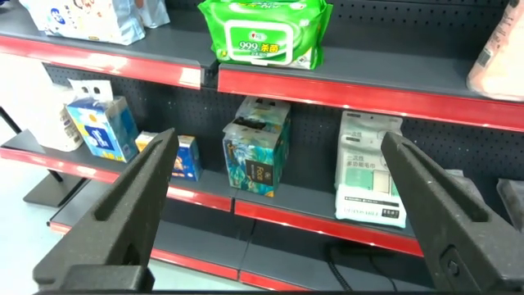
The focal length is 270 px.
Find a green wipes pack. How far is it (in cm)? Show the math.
Position in the image: (264, 34)
Endpoints: (210, 34), (323, 34)
Apparent size = 323 - 210 = 113 px
Real size: about 19.0 cm
Distance = focal length * real size / apparent size = 270 * 19.0 / 113 = 45.4 cm
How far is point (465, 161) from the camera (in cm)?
79.2
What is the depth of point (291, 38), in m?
0.43
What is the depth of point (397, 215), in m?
0.67
